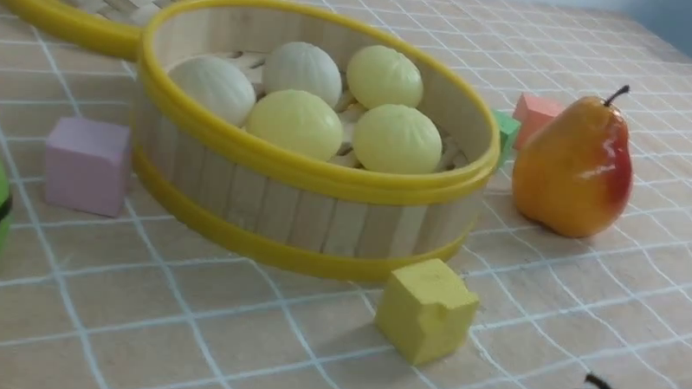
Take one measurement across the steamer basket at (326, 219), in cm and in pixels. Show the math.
Physical span ≈ 19.7 cm
Opposite edges: (141, 85), (481, 198)
Span in pixels = √((481 − 141)² + (198 − 85)²) = 358 px
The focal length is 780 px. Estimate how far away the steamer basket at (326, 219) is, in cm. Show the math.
Distance from the camera = focal length × physical span / span in pixels = 780 × 19.7 / 358 = 42.9 cm
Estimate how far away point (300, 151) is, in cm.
43.1
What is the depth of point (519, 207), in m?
0.544
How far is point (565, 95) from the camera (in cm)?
78.6
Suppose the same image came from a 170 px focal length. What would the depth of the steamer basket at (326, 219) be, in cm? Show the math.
Distance from the camera = focal length × physical span / span in pixels = 170 × 19.7 / 358 = 9.4 cm
